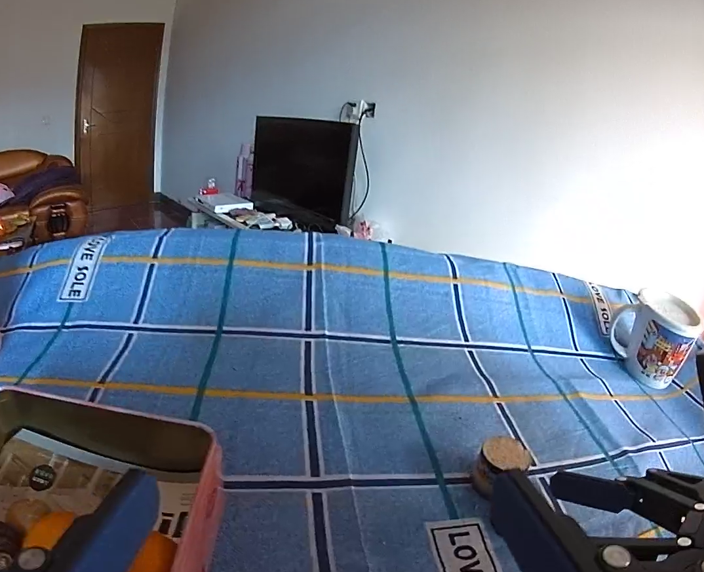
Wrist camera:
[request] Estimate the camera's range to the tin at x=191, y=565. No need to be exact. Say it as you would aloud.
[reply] twelve centimetres
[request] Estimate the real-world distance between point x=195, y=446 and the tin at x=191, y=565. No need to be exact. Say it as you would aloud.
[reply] seven centimetres
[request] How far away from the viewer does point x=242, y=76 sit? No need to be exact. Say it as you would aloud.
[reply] two hundred forty-one centimetres
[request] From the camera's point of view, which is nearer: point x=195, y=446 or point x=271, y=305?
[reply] point x=195, y=446
